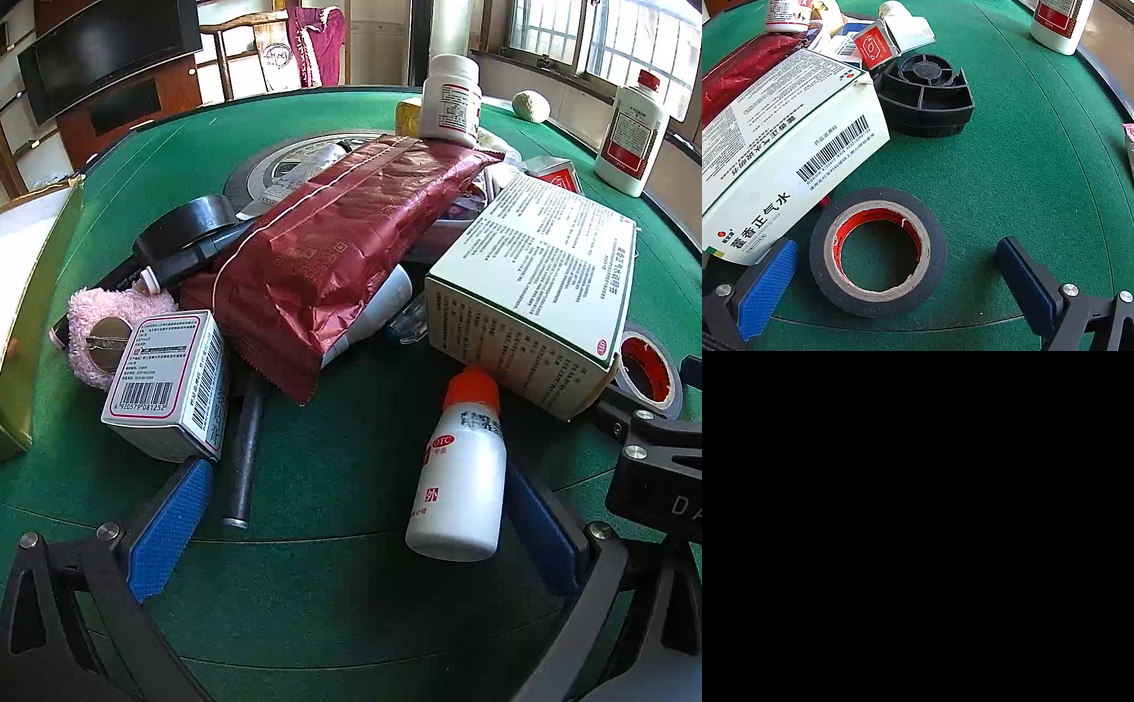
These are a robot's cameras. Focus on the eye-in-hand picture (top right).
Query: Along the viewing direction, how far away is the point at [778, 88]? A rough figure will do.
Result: Around 9 centimetres.
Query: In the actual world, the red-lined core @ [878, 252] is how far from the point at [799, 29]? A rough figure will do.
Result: Estimated: 16 centimetres.
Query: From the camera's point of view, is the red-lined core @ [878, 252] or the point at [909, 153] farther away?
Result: The more distant is the point at [909, 153].
